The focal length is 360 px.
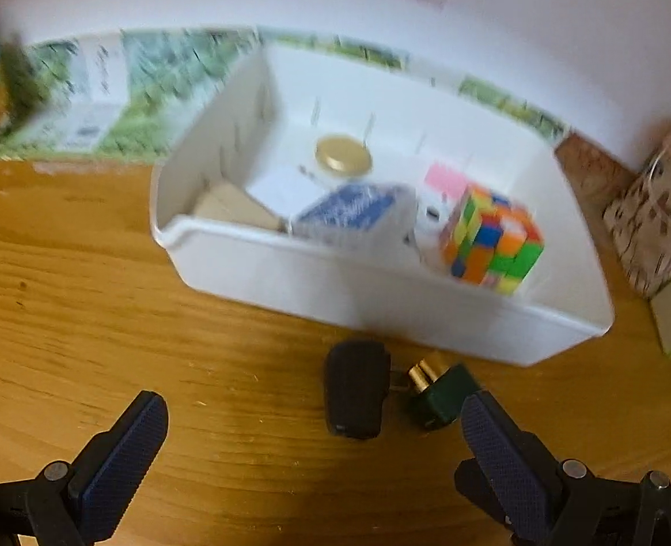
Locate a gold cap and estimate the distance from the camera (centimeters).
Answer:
(344,156), 32.0 centimeters

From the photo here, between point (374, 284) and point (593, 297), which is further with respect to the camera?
point (593, 297)

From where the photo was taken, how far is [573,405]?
24.7 cm

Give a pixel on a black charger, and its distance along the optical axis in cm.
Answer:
(355, 398), 19.1 cm

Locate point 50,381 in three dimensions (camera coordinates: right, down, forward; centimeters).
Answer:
(-18.5, 6.9, 16.7)

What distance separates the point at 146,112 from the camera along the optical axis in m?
0.330

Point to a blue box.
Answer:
(351, 210)

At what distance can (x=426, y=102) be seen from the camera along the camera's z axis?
32.4cm

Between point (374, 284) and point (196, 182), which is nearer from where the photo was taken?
point (374, 284)

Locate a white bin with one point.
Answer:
(368,305)

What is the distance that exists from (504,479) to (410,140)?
0.352m

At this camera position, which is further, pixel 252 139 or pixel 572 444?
pixel 252 139

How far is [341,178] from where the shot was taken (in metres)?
0.322

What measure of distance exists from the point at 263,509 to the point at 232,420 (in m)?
0.057

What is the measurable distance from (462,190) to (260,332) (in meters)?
0.261

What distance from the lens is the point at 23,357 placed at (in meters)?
0.168

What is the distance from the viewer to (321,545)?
6.24 inches

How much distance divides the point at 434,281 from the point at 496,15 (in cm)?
29.0

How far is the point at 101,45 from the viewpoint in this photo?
0.875 ft

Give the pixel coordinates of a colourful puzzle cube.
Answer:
(495, 239)

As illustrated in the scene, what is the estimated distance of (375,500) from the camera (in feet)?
0.592

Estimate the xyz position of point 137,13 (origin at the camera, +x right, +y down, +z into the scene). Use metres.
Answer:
(-0.194, -0.270, 0.246)
